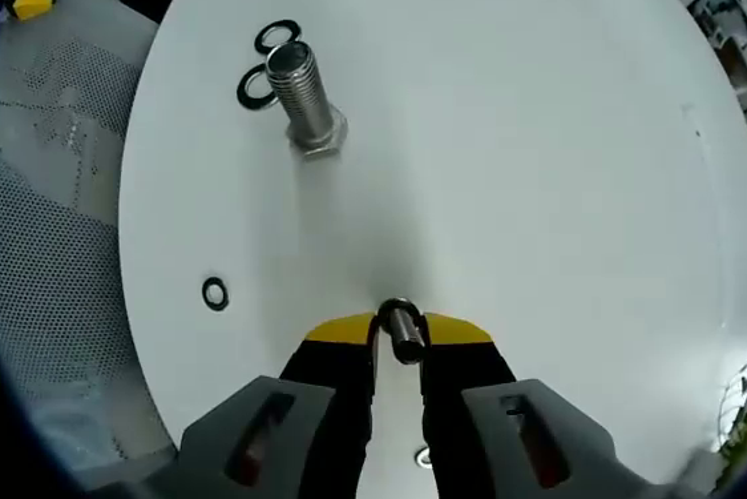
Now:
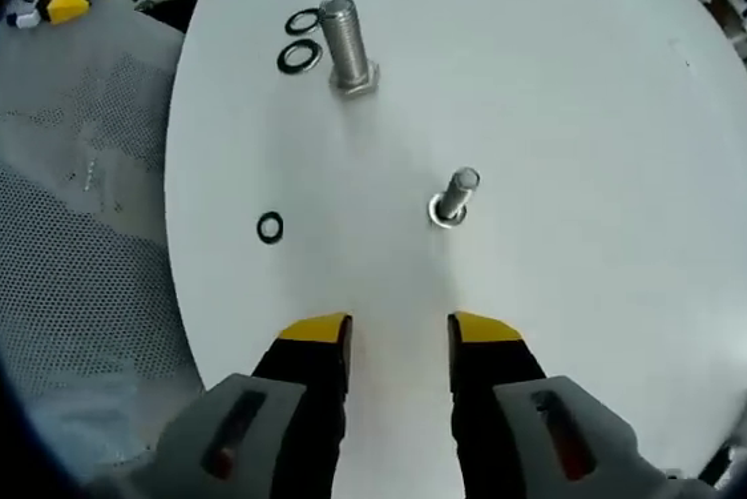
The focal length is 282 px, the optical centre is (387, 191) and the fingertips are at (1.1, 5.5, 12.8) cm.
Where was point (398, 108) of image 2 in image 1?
[366, 159]
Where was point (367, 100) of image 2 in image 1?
[328, 162]
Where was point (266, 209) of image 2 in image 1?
[211, 273]
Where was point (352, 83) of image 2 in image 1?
[312, 142]
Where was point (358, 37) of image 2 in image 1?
[318, 97]
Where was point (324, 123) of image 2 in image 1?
[278, 182]
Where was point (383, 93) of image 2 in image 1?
[348, 151]
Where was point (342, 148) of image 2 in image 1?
[294, 218]
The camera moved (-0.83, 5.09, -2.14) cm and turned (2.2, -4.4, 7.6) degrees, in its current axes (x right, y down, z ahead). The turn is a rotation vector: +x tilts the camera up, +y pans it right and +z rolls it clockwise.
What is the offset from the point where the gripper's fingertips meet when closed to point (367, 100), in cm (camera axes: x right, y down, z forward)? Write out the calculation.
In image 1: (328, 162)
Lens distortion: small
Without the rotation = (328, 162) rotated by (-2.2, 4.4, -7.6) degrees = (348, 180)
Parallax in y = 180 - 100 = 80 px
Pixels from centre = 180 - 191 = -11 px
Depth = (focal length · move down - pixels from centre · move ahead) / parallax = (282 · 5.09 - (-11) · (-2.14)) / 80 = (1435.38 - 23.54) / 80 = 1411.84 / 80 = 17.6 cm
Right of the camera ≈ -1.3 cm
Down from the camera ≈ -5.9 cm
Offset = (right, down, depth) - fingertips = (-1.3, -5.9, 17.6) - (1.1, 5.5, 12.8) = (-2.4, -11.4, 4.8) cm
Is that point where the fingertips would close? no
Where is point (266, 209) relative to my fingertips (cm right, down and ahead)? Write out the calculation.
In image 1: (211, 273)
Lens distortion: too large to triangulate
Depth ≈ 15.9 cm
Right of the camera ≈ -7.3 cm
Down from the camera ≈ 1.1 cm
Offset = (right, down, depth) - fingertips = (-7.3, 1.1, 15.9) - (1.1, 5.5, 12.8) = (-8.4, -4.4, 3.1) cm
Is that point where the fingertips would close? no
